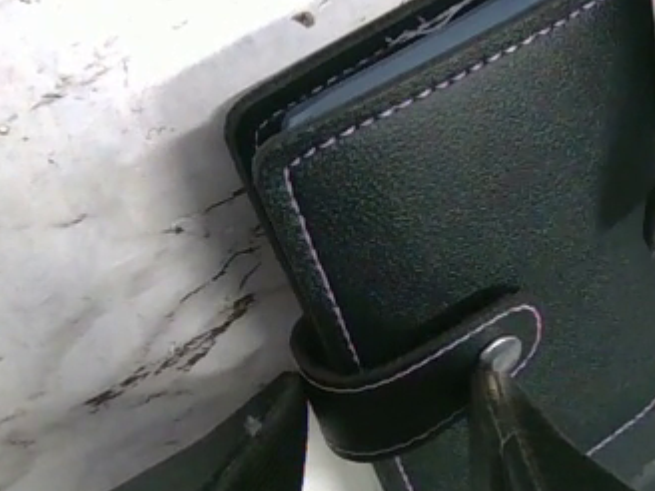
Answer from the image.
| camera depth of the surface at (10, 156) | 11.7 cm |
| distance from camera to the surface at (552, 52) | 12.9 cm |
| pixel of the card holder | (474, 172) |
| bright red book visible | false |
